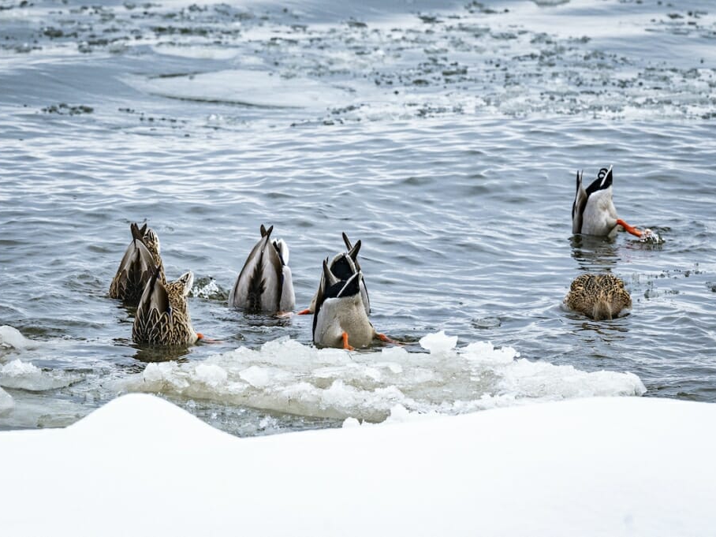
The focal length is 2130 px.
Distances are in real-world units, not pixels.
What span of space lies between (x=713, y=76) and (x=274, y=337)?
22601 mm

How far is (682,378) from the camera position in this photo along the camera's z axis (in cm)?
1407

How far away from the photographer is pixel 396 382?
1341 cm

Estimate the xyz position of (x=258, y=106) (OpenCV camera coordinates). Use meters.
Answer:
(-1.65, -2.69, 35.31)

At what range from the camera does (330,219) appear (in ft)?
78.5

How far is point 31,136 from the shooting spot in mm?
30556

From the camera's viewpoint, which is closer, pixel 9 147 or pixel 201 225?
pixel 201 225

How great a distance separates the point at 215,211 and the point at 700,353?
10090 mm

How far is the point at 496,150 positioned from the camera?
2991 centimetres

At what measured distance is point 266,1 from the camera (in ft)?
173

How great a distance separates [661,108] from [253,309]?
55.7 feet

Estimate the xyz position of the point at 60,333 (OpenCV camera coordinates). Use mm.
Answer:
(-2263, 497, 16200)

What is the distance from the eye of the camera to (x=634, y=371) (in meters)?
14.5

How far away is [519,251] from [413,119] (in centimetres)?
1181

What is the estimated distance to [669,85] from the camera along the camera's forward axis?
3673 cm

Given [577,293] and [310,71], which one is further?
[310,71]

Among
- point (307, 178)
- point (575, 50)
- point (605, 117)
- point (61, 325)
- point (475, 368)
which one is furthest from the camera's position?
point (575, 50)

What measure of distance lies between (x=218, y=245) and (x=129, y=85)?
51.8 feet

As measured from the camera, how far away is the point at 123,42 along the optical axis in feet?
140

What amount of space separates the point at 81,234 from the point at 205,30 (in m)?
23.9

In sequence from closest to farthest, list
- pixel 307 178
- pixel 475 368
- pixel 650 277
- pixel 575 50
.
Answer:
1. pixel 475 368
2. pixel 650 277
3. pixel 307 178
4. pixel 575 50

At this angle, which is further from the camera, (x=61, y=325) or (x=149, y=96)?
(x=149, y=96)

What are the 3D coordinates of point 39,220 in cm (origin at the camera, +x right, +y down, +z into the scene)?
(-342, -52, 2293)
